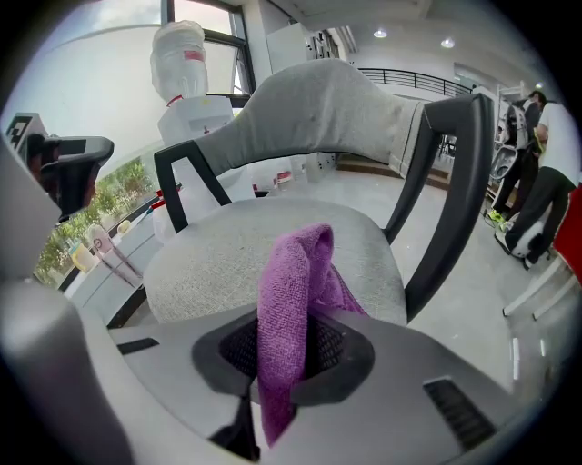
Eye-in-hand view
Q1. From the camera, how far is point <218, 267>, in centimetres? Number only.
A1. 17.6

Q2. Which is nearer in depth, point <319, 195> or point <401, 143>?
A2. point <401, 143>

Q3. Is there a purple cloth in this image? Return a boolean.
A3. True

Q4. Estimate the camera's range to the round padded seat located at <263, 255>. (in centimetres) Number only.
A4. 18.5

